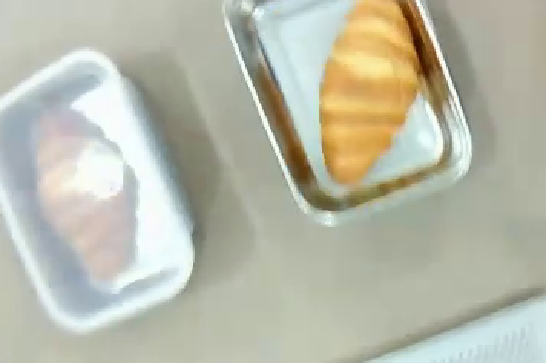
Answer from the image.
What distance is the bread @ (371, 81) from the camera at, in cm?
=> It's about 36.4 centimetres away.
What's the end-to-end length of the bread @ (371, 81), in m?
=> Roughly 0.129 metres at its longest.
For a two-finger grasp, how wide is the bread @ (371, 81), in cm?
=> roughly 6.3 centimetres
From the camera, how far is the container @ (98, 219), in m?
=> Depth: 0.396 metres.
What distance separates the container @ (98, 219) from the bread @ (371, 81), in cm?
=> roughly 22.9 centimetres
